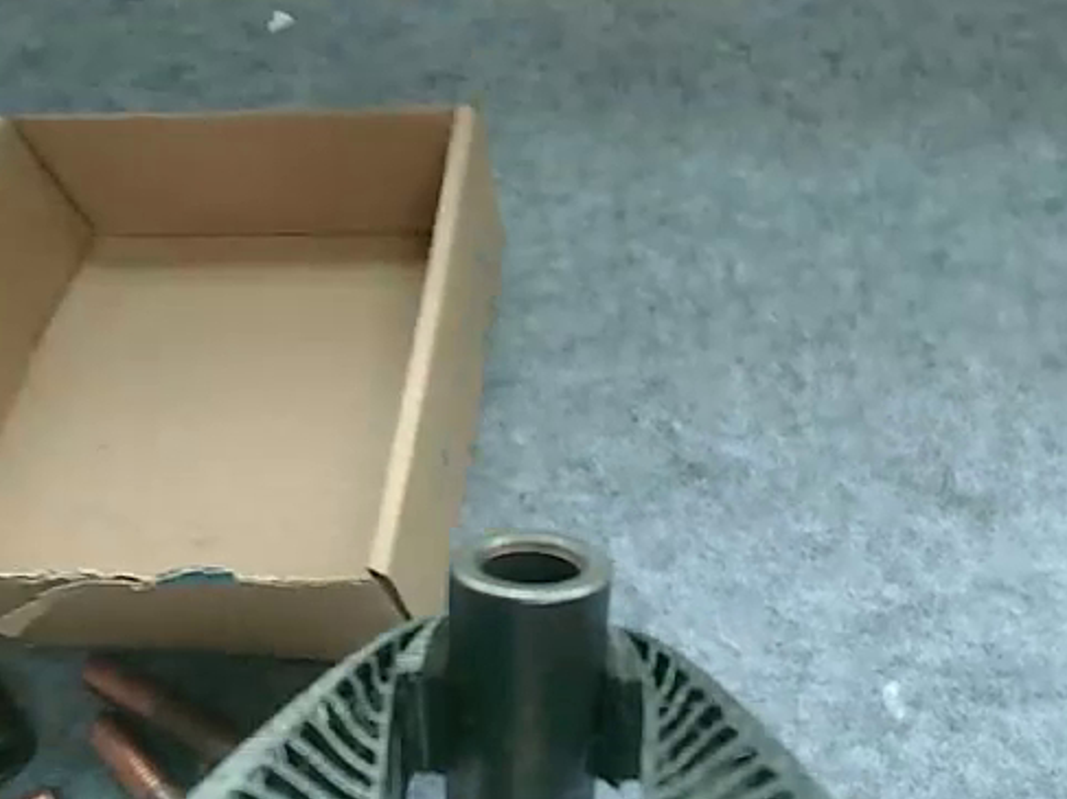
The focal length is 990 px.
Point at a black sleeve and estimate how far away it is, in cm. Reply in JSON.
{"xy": [526, 765], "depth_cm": 11.2}
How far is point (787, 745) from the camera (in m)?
0.234
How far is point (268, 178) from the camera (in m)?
0.316
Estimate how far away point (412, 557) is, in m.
0.231
